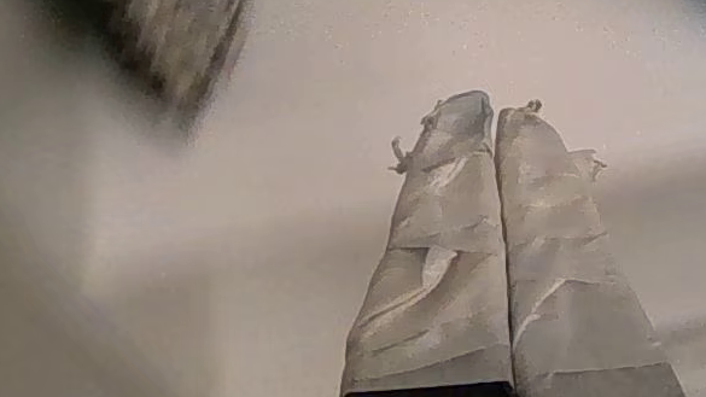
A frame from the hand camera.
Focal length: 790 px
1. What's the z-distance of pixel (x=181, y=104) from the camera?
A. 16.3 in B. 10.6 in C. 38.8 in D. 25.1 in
A
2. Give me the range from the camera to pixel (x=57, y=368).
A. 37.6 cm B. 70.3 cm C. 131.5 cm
A
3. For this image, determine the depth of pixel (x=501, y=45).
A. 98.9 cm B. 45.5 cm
B
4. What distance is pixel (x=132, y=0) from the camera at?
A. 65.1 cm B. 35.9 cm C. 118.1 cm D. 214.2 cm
B
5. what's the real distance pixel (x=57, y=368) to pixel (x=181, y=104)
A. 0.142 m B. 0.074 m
A
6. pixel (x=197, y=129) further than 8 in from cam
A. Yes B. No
A
